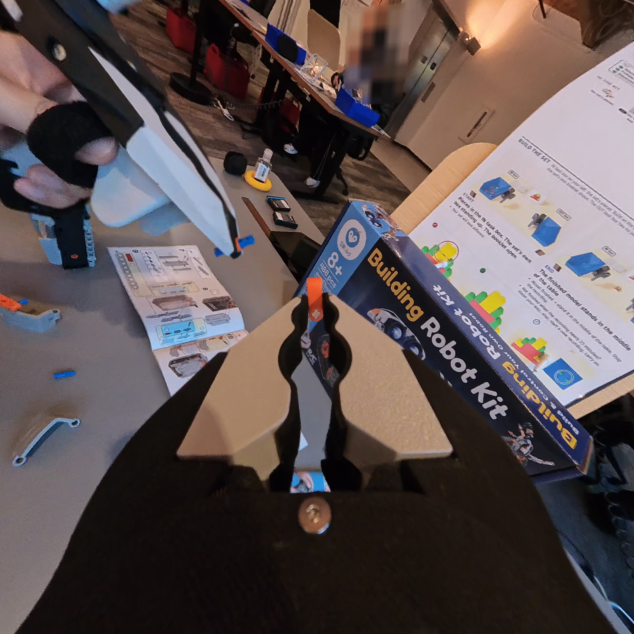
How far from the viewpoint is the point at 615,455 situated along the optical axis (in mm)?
1988

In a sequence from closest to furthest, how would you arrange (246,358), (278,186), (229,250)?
(246,358)
(229,250)
(278,186)

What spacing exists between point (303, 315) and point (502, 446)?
87mm

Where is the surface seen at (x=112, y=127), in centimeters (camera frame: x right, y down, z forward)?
(-9.2, -8.5, 12.7)

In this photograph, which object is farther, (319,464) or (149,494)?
(319,464)

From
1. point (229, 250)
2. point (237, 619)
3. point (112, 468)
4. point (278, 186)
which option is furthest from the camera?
point (278, 186)

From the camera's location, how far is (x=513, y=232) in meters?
0.34

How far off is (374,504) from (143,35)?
477.3 cm

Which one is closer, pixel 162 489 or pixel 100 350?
pixel 162 489

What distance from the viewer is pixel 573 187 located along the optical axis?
313mm

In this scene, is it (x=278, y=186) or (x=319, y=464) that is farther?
(x=278, y=186)

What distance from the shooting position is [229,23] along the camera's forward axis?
2.56 metres

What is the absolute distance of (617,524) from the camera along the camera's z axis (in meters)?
1.65

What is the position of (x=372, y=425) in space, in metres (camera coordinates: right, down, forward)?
(0.014, 0.027, 0.070)

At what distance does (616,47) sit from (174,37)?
666.9cm

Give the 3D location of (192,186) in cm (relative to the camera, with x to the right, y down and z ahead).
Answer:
(-6.2, -6.5, 14.0)

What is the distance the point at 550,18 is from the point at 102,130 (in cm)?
817.7

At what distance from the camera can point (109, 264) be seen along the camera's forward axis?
1.250ft

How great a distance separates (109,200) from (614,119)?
19.38 inches

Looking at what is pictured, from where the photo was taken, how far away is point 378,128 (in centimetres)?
236.4

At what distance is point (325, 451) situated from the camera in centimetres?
35.6

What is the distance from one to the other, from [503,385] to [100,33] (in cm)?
33.9

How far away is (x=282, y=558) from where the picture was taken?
4.4 cm
